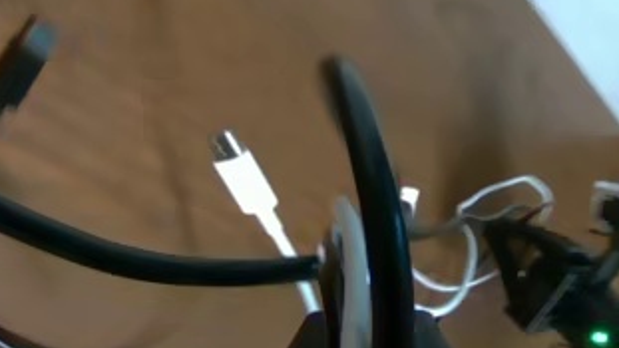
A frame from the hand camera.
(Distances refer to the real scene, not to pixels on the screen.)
straight-line distance point column 251, row 309 to point column 172, row 179:
10.5 cm
straight-line distance point column 498, row 289 to point column 118, row 347:
47.2 cm
straight-line distance point column 618, row 259 to point column 514, row 205:
24.6 cm
farthest of point column 618, row 259 and point column 514, row 205:
Point column 514, row 205
point column 118, row 347 distance from lens:
34.3 cm
